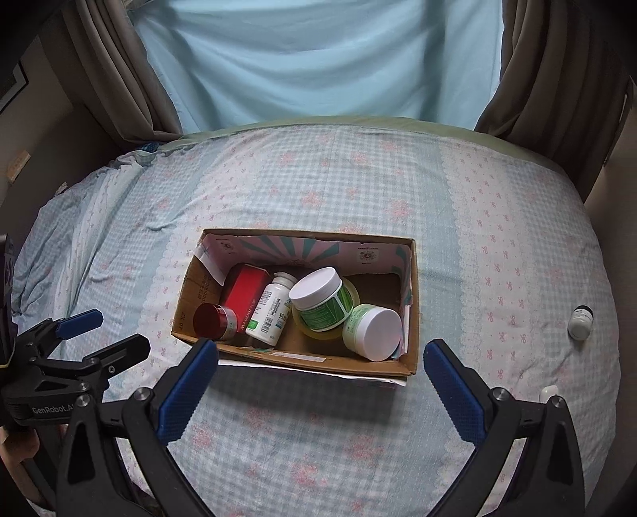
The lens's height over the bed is 0.353 m.
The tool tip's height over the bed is 0.222 m.
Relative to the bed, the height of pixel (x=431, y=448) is 0.000 m.
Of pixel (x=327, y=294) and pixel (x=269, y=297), pixel (x=327, y=294) is higher.
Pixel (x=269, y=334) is 0.037 m above the bed.
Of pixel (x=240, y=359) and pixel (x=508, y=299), pixel (x=508, y=299) is lower.
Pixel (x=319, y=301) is 0.084 m above the bed.
